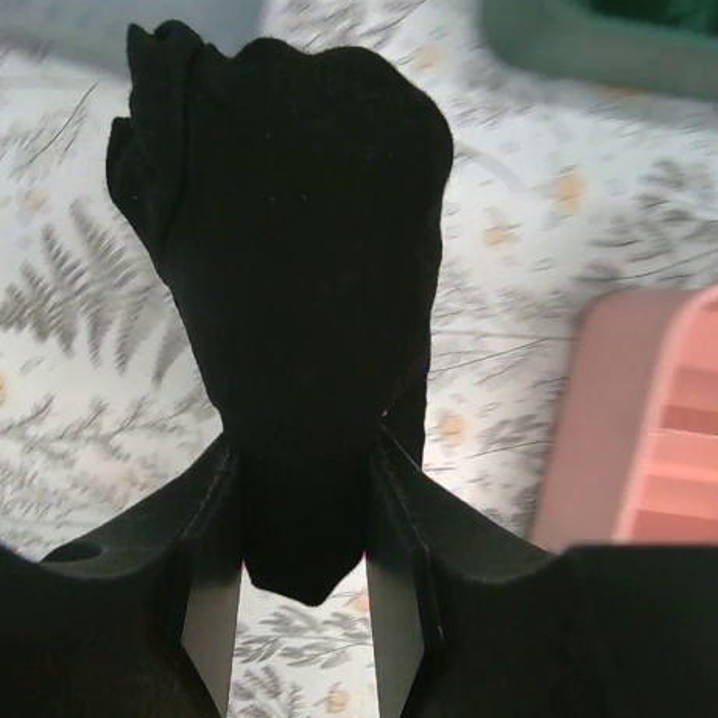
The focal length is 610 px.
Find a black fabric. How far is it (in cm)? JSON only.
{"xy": [278, 173], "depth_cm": 10.4}
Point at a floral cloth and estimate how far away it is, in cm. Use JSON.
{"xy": [8, 391], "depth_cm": 29.3}
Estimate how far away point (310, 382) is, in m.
0.111
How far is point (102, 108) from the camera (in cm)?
27.4
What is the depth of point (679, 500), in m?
0.329
